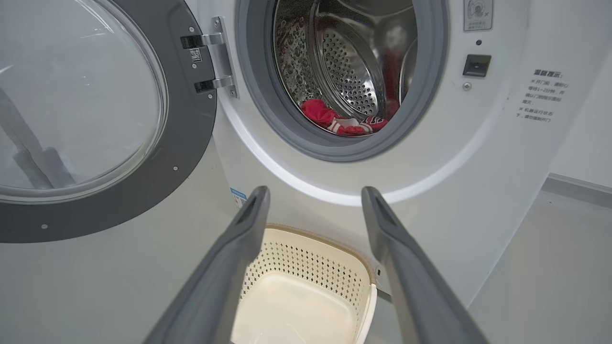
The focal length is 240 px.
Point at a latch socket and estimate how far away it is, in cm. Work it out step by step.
Location: (476, 64)
Edges: (465, 64), (488, 66)
Apparent size = sqrt((488 - 465)^2 + (66 - 64)^2) = 23 px
Real size ≈ 2.0 cm
Distance = focal length * real size / apparent size = 240 * 2.0 / 23 = 20.9 cm
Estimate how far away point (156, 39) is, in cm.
31.4
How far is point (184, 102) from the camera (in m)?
0.37
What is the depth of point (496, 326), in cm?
40.1
